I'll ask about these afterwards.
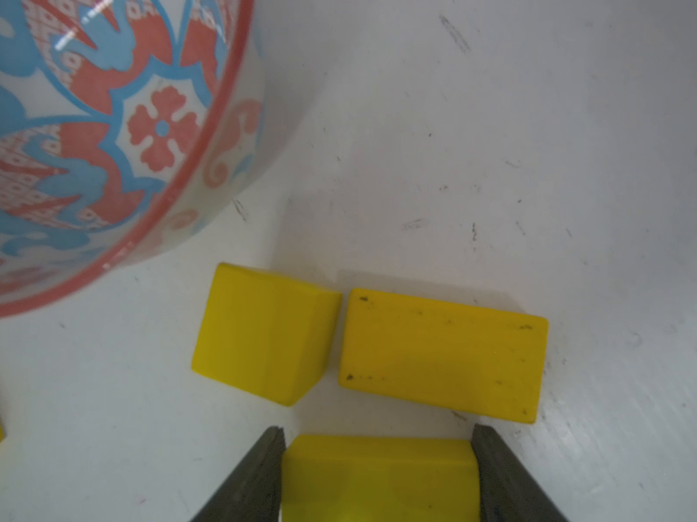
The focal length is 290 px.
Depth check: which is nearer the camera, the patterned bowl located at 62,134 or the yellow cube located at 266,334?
The yellow cube
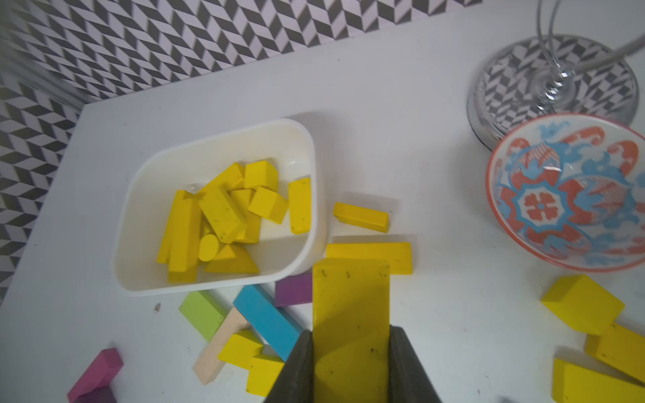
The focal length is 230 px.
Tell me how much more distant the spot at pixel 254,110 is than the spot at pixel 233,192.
8.2 cm
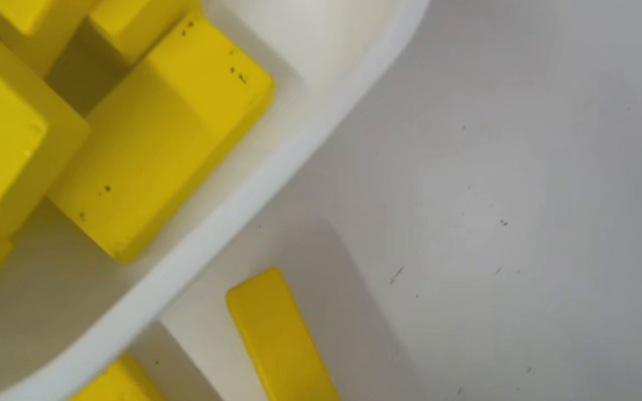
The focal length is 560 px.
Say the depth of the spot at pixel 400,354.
17.2 cm
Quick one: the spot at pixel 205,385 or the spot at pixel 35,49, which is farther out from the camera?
The spot at pixel 205,385
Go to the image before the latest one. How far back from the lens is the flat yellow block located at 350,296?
8.3 cm
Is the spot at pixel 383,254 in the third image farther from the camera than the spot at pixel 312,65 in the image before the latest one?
No
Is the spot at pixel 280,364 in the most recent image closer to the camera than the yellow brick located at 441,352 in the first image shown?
No
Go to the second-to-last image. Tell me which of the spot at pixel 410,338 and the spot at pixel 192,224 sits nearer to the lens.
The spot at pixel 410,338
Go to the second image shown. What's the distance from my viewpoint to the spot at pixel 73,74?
43.2 cm
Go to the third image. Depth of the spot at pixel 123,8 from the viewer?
13.7 cm
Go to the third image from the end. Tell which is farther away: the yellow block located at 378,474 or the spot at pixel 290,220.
The spot at pixel 290,220
